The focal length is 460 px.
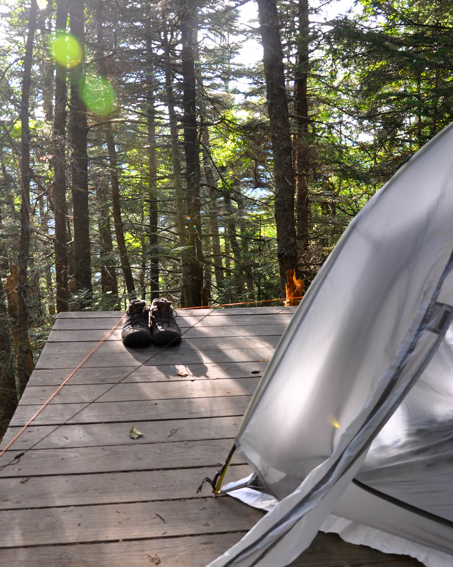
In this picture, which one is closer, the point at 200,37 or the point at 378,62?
the point at 378,62

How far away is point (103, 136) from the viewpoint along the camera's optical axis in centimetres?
1162

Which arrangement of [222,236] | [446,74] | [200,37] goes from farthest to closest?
[200,37] > [222,236] > [446,74]

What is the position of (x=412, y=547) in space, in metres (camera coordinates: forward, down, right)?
(1.69, 0.96, 0.68)

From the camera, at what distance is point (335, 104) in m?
9.31

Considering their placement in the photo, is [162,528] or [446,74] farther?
[446,74]

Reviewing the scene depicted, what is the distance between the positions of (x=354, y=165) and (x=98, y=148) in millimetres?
7127

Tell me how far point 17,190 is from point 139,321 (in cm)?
494

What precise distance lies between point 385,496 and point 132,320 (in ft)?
8.99

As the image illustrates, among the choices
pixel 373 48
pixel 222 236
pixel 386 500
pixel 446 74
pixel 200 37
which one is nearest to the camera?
pixel 386 500

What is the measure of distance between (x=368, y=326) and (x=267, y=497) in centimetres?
90

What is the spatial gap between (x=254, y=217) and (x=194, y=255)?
1707 millimetres

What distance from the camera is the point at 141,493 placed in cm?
207

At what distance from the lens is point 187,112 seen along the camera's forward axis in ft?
33.2

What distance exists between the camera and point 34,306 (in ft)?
24.1

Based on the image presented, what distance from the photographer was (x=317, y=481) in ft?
4.79

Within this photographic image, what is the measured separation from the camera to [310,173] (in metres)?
9.70

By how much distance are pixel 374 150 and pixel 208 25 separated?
16.3 feet

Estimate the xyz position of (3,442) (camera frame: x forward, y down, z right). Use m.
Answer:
(2.49, 0.85, -1.20)

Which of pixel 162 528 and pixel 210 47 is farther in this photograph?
pixel 210 47

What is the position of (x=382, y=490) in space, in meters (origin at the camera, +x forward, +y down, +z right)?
(1.77, 0.79, 0.60)

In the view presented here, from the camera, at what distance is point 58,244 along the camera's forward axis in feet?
26.5

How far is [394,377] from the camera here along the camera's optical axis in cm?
149
